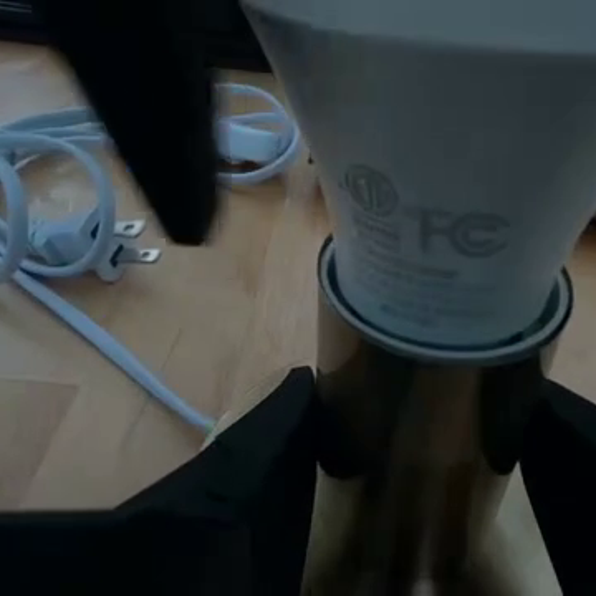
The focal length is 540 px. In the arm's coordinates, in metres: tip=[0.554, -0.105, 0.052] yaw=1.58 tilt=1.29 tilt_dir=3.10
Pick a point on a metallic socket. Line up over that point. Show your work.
Metallic socket: pixel (427, 404)
Going straight down, the gripper lands at: (382, 516)
Error right in the picture: about -0.005 m, ignoring height (the point only appears right of the landing spot because of the viewpoint)
Error up in the picture: about -0.027 m, ignoring height (the point only appears above the landing spot because of the viewpoint)
Picture right, in the arm's axes = (cos(yaw), sin(yaw)) = (cos(1.58), sin(1.58)) = (-0.009, 1.000)
Picture up, in the arm's axes = (-sin(yaw), cos(yaw)) = (-1.000, -0.009)
Move = error right * picture right + error up * picture up = -0.005 * (-0.009, 1.000) + (-0.027) * (-1.000, -0.009) = (0.027, -0.005) m
Goal = tip + move = (0.554, -0.105) + (0.027, -0.005) = (0.581, -0.110) m
Distance to move = sqrt(0.027^2 + (-0.005)^2) = 0.027 m
Lined up to begin with (within 0.02 m)? 0.027 >= 0.02, so no
